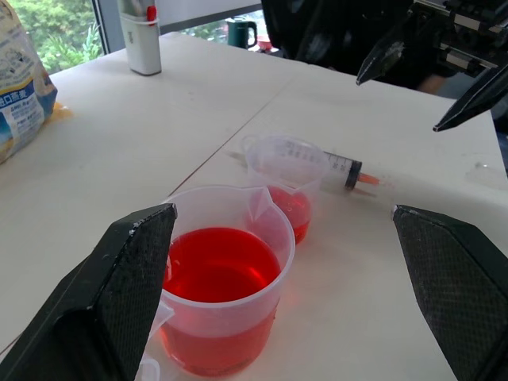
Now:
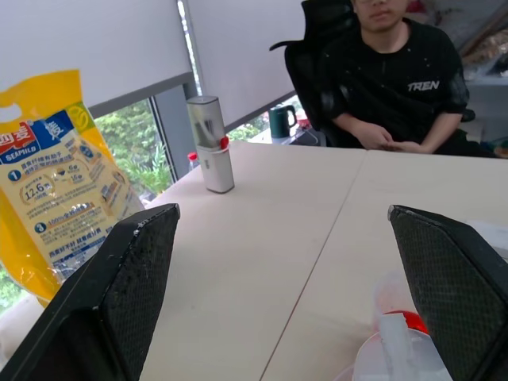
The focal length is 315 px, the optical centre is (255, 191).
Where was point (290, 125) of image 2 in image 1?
[250, 44]
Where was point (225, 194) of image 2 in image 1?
[148, 76]
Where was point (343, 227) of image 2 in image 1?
[259, 122]
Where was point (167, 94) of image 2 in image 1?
out of view
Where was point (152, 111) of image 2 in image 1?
out of view
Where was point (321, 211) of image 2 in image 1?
[242, 106]
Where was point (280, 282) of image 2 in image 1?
[179, 158]
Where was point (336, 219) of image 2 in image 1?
[255, 114]
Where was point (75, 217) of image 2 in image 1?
out of view
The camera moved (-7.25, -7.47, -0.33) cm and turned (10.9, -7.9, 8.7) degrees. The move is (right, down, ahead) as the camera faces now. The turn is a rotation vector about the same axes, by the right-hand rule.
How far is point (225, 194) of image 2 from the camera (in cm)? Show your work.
In image 1: (148, 76)
Lens distortion: small
Without the rotation = (148, 76) rotated by (-10.9, 7.9, -8.7) degrees = (188, 156)
Parallax in y = 156 - 194 = -38 px
Pixels from centre = 156 - 191 = -35 px
Depth = (focal length × move down - pixels from centre × move ahead) / parallax = (315 × (-7.47) - (-35) × (-0.33)) / (-38) = (-2353.05 - 11.55) / (-38) = -2364.6 / (-38) = 62.2 cm
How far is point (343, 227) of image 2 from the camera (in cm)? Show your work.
In image 1: (259, 122)
Lens distortion: small
Without the rotation = (259, 122) rotated by (-10.9, 7.9, -8.7) degrees = (296, 179)
Parallax in y = 179 - 227 = -48 px
Pixels from centre = 179 - 191 = -12 px
Depth = (focal length × move down - pixels from centre × move ahead) / parallax = (315 × (-7.47) - (-12) × (-0.33)) / (-48) = (-2353.05 - 3.96) / (-48) = -2357.01 / (-48) = 49.1 cm
